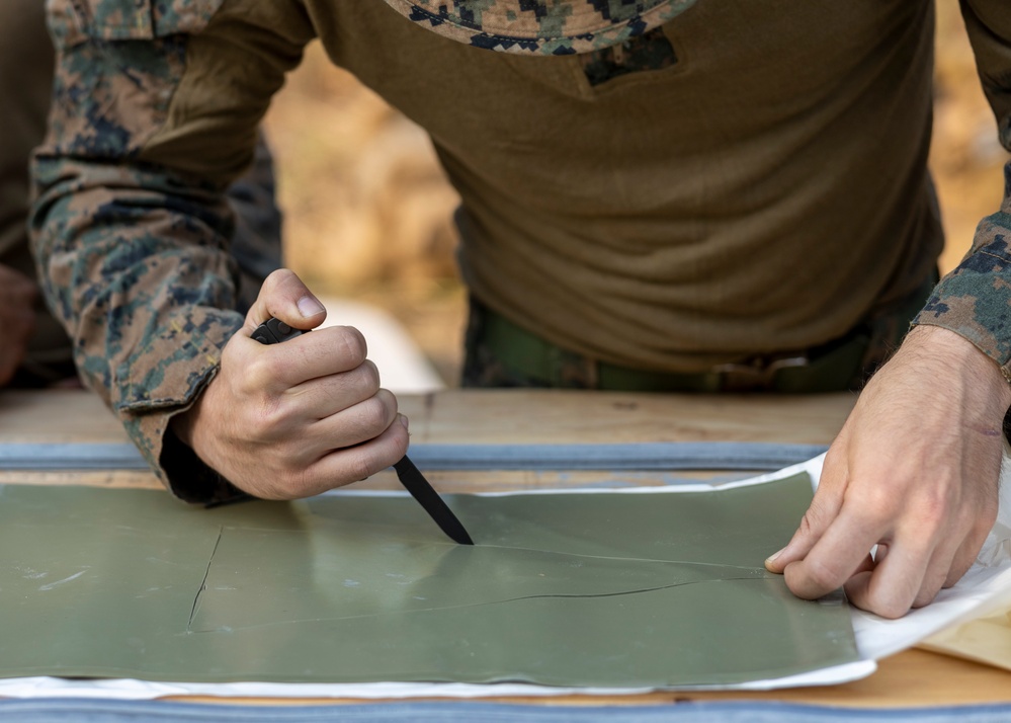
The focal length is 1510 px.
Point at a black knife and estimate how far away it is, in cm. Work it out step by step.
Pixel: (401, 467)
Endpoints: (265, 321), (472, 544)
Span in the image = √((472 − 265)² + (544 − 321)²) = 304 px
Real span ≈ 18.0 cm
Distance = focal length × real span / span in the image = 1510 × 18.0 / 304 = 89.4 cm
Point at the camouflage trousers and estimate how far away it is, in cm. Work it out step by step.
Pixel: (753, 373)
Endpoints: (466, 365), (899, 344)
Span in the image = √((899 − 466)² + (365 − 344)²) = 434 px
Real span ≈ 36.1 cm
Distance = focal length × real span / span in the image = 1510 × 36.1 / 434 = 125.6 cm
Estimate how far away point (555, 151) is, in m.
1.083
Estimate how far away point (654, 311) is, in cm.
118.2
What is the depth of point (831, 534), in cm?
78.6
